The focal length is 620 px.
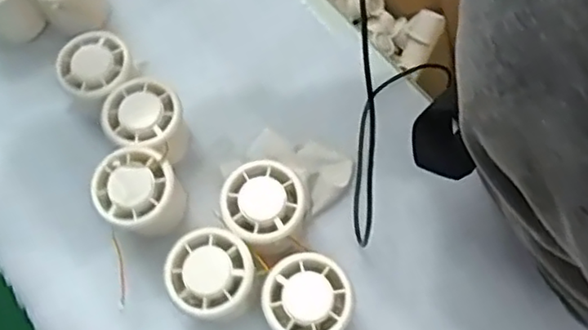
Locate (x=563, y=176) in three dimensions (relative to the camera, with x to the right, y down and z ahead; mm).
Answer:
(91, 4, 207)

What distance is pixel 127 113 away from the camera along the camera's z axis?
0.438 metres

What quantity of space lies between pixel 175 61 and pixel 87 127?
0.093m

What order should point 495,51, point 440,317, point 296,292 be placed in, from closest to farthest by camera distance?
1. point 495,51
2. point 296,292
3. point 440,317

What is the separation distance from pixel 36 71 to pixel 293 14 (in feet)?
0.736

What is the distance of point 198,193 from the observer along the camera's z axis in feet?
1.547

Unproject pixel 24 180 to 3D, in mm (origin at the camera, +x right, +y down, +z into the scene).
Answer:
(-209, 12, 479)

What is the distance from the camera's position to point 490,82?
8.25 inches

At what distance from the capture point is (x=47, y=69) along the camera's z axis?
51.7cm

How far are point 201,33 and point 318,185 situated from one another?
180 millimetres

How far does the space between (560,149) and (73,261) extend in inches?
14.40

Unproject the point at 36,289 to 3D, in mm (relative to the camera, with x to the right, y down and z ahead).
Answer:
(-186, 90, 449)

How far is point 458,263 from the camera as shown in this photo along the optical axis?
448 millimetres

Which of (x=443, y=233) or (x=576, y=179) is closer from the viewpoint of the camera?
(x=576, y=179)

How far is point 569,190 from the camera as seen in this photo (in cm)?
20.7

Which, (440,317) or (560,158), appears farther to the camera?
(440,317)

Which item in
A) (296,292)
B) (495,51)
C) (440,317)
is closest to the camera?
(495,51)

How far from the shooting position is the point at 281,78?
51.9 cm

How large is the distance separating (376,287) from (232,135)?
163mm

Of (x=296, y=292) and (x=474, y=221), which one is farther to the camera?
(x=474, y=221)

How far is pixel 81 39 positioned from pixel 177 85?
87 millimetres

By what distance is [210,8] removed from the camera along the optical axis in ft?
1.813

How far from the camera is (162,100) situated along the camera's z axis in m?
0.445
